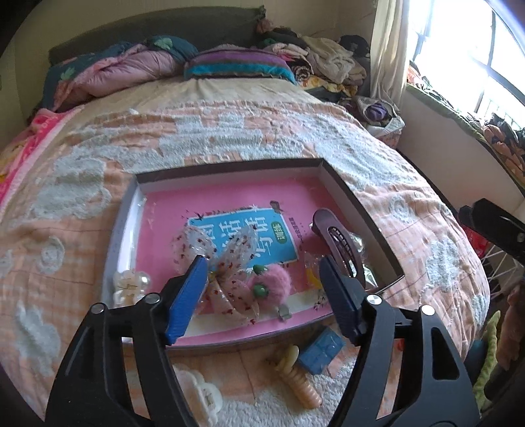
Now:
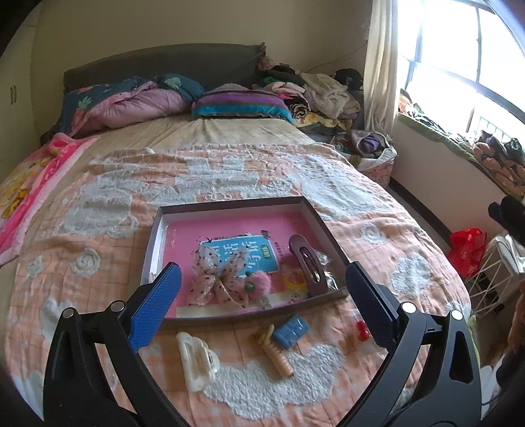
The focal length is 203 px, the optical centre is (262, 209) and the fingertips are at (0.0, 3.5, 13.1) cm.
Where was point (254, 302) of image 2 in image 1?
[266, 310]
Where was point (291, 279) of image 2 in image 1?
[316, 272]
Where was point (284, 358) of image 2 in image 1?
[311, 386]
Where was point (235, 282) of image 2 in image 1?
[238, 283]
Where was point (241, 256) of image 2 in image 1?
[245, 241]
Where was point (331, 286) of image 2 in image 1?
[369, 281]
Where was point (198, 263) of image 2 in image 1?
[182, 255]
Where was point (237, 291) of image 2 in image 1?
[242, 298]
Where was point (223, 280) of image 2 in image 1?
[220, 279]
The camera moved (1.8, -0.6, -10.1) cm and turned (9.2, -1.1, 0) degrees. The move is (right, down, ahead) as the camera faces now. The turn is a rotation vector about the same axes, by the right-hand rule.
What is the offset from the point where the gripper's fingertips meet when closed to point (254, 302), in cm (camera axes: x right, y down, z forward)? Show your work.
Match in image 1: (266, 310)
Lens distortion: small
With the camera's turn undone = (266, 310) rotated by (-9.2, 1.1, 0) degrees = (271, 355)
Parallax in y = 355 - 302 = 53 px
Pixels from centre = 355 - 209 = 146 px
Depth = (focal length × move down - pixels from centre × move ahead) / parallax = (203 × (-0.6) - 146 × (-10.1)) / 53 = (-121.8 - (-1474.6)) / 53 = 1352.8 / 53 = 25.5 cm
Right of the camera ≈ -1.1 cm
Down from the camera ≈ 12.6 cm
From the fingertips = (right, down, depth) - fingertips = (-1.1, 12.6, 25.5) - (0.0, 3.5, 13.1) = (-1.1, 9.1, 12.4) cm
Between the fingers? no
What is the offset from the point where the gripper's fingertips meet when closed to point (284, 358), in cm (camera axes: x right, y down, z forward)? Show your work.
Match in image 1: (311, 386)
Lens distortion: too large to triangulate
Estimated depth ≈ 19.7 cm
Right of the camera ≈ 2.8 cm
Down from the camera ≈ 18.3 cm
From the fingertips = (right, down, depth) - fingertips = (2.8, 18.3, 19.7) - (0.0, 3.5, 13.1) = (2.8, 14.8, 6.6) cm
Between the fingers? no
